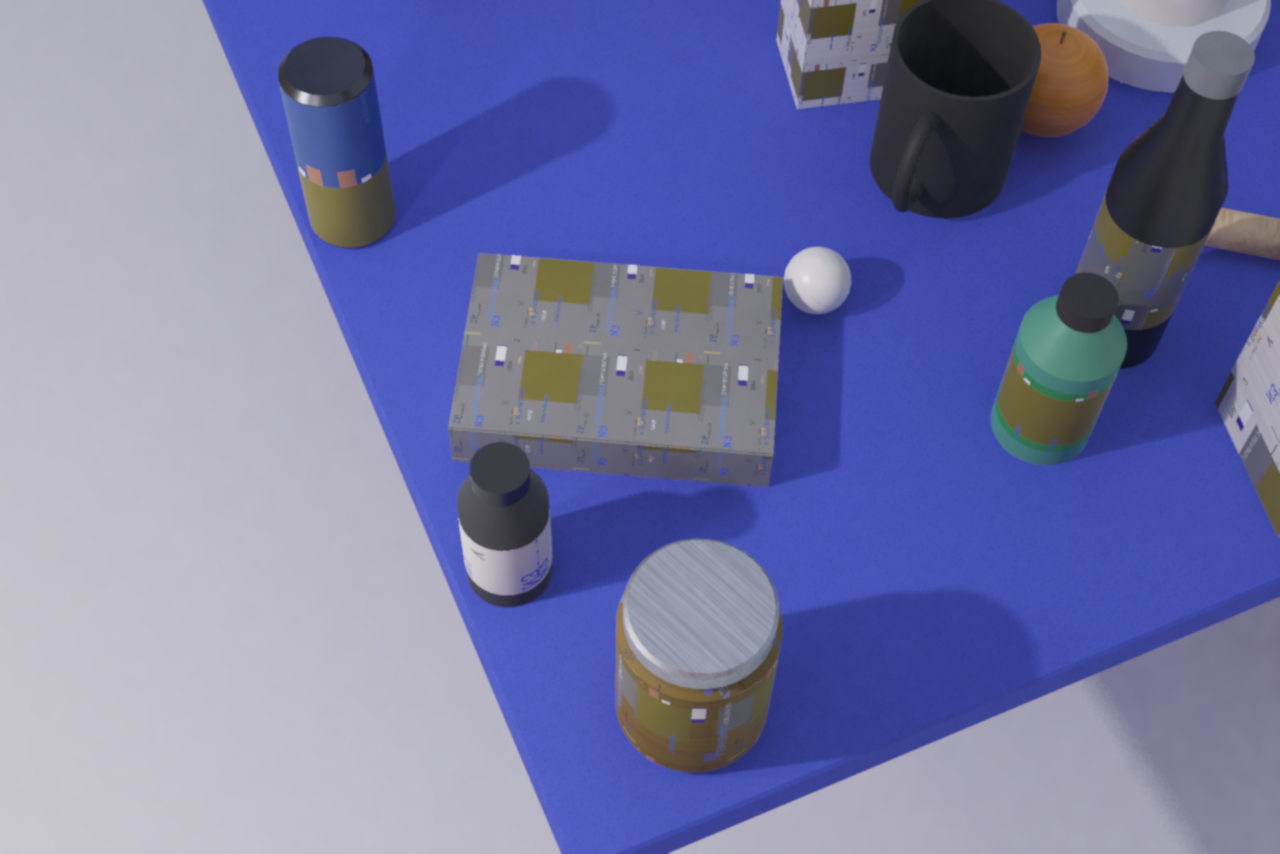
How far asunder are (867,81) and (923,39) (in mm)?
63

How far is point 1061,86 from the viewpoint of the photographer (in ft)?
3.56

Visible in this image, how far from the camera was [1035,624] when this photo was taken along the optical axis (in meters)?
0.95

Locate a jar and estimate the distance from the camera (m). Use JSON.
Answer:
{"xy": [696, 654], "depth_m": 0.808}

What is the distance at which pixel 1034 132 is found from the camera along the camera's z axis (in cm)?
111.3

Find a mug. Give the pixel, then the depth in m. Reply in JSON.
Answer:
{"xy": [946, 128], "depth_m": 1.030}

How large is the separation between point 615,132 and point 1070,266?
300mm

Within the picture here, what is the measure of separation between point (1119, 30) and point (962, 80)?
118mm

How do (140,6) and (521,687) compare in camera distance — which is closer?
(521,687)

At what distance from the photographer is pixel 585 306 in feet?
3.33

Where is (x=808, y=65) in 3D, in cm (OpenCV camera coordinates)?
(10.7, -22.9, 111.1)

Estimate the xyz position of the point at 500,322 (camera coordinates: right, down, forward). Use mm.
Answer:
(-80, -60, 1007)

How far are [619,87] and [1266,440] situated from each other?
0.47 metres

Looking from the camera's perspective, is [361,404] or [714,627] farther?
[361,404]

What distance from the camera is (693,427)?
0.97 metres

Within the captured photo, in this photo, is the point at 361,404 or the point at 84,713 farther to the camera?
the point at 361,404

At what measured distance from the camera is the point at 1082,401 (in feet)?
3.10

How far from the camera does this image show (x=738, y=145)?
3.700 ft

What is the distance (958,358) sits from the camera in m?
1.04
